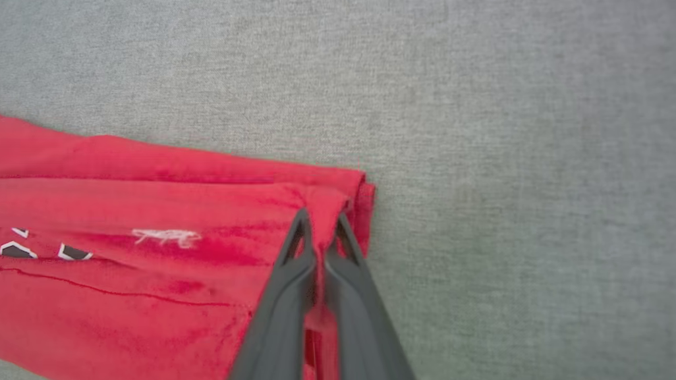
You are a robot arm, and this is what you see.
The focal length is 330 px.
| range to the spot at pixel 143,77 | 183 mm |
| the spot at pixel 156,28 depth value | 191 mm |
| measured depth of the spot at pixel 618,193 | 127 mm |
| farther from viewpoint the spot at pixel 12,332 vs the spot at pixel 633,255 | The spot at pixel 12,332 |
| camera proximity the spot at pixel 574,218 vs the spot at pixel 309,23 | The spot at pixel 574,218 |
